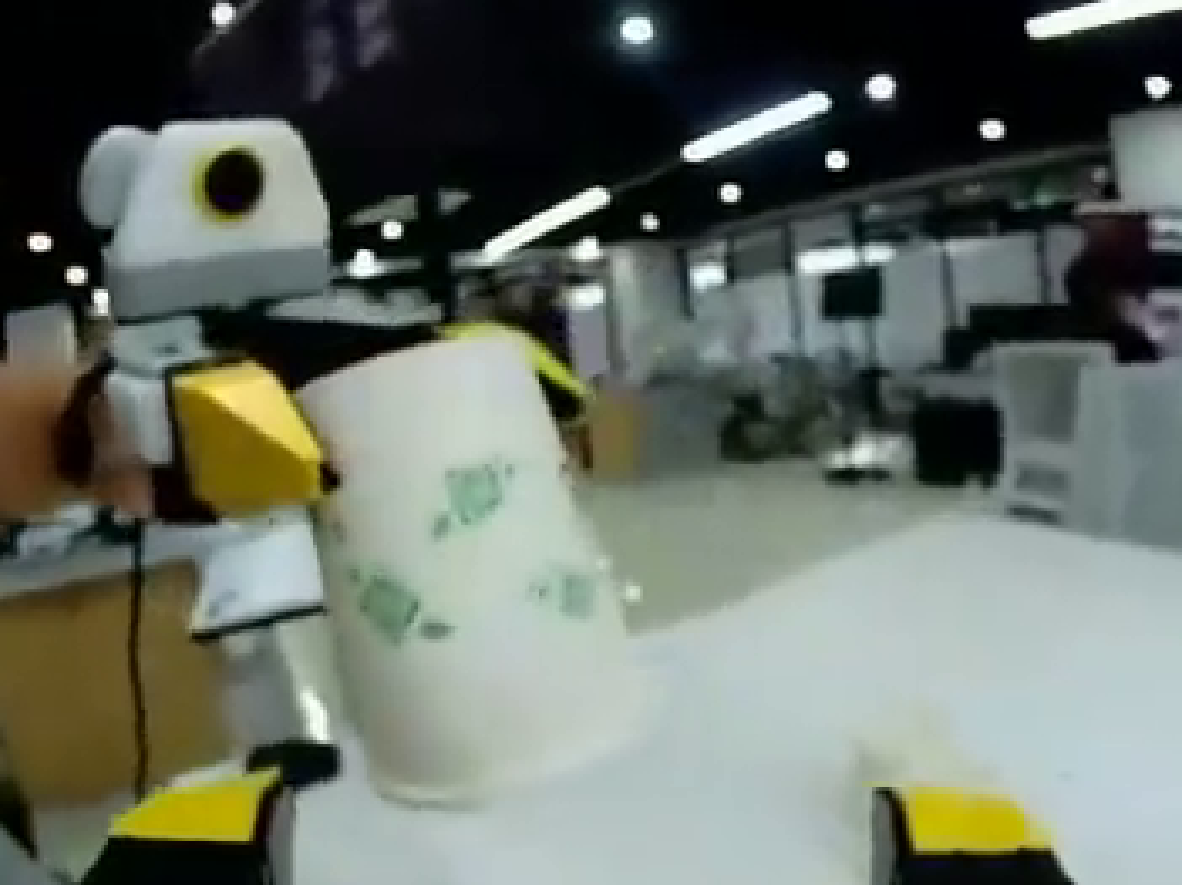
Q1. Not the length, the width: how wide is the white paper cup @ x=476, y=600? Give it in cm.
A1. 5.3

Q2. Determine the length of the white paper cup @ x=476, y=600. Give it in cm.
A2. 8.2

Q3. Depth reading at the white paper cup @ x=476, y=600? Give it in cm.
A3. 12.4

